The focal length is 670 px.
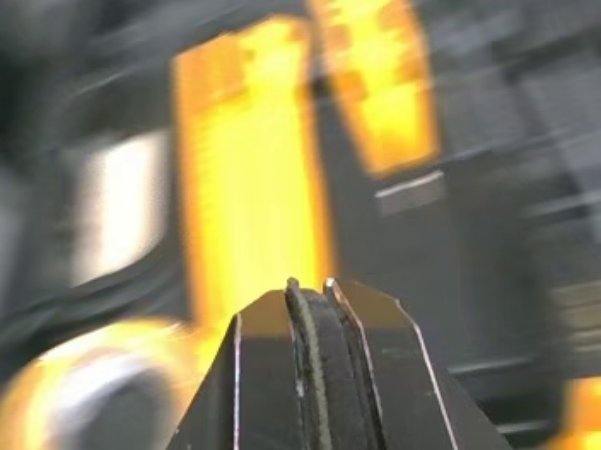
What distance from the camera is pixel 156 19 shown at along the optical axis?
0.257 metres

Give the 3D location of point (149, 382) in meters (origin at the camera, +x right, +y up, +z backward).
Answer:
(-0.035, -0.036, -0.152)

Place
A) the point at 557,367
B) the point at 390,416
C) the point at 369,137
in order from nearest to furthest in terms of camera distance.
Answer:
1. the point at 390,416
2. the point at 557,367
3. the point at 369,137

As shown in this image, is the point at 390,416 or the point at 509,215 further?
the point at 509,215

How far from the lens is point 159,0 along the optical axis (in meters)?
0.265

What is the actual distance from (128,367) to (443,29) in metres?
0.149

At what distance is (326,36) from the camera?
0.233 metres

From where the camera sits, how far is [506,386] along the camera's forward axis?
14.8 centimetres

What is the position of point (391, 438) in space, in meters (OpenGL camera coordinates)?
(0.008, -0.020, -0.062)

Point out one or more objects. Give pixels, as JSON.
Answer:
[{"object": "tape roll", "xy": [79, 428]}]

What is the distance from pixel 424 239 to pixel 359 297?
95 millimetres

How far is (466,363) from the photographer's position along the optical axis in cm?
15.2

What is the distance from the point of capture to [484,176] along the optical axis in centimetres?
18.5

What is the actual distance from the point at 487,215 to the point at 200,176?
82mm

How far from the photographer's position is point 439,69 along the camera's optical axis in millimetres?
214

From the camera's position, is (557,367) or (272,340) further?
(557,367)

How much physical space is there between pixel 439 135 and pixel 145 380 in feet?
0.351

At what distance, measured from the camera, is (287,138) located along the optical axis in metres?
0.204
